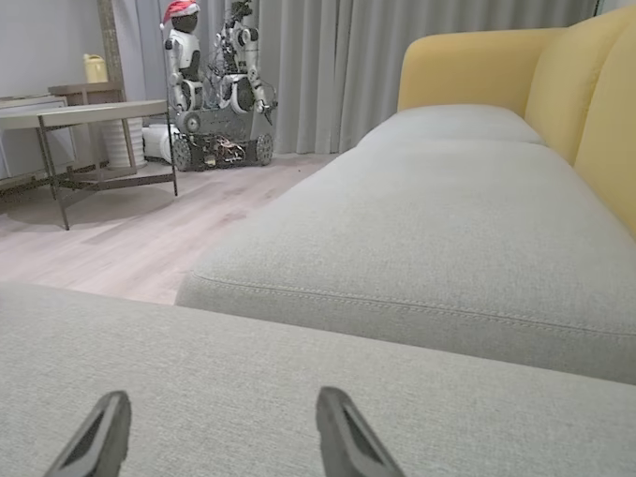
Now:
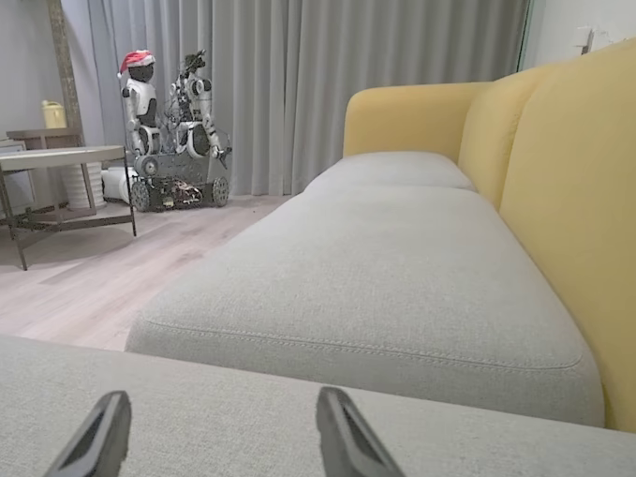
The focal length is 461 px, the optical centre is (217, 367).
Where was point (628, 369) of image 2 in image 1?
out of view
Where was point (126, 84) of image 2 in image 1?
[169, 36]
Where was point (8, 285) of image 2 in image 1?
[52, 244]
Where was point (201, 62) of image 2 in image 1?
[248, 10]
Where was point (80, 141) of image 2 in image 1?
[121, 96]
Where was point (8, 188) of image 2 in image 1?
[50, 146]
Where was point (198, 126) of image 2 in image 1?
[243, 79]
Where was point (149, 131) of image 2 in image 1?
[192, 85]
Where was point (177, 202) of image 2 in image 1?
[219, 161]
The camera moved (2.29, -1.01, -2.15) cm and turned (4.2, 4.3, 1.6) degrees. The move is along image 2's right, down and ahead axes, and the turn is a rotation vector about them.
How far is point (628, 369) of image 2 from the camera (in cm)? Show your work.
In image 1: out of view, so can't triangulate
Estimated depth ≈ 46.1 cm
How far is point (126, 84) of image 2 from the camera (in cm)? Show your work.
In image 1: (169, 36)
Lens distortion: small
Corrected for the turn = (169, 36) rotated by (-4.2, -4.3, -1.6) degrees = (128, 83)
Shift in x = 128 - 126 = 2 px, too small to triangulate
Estimated depth ≈ 334.3 cm
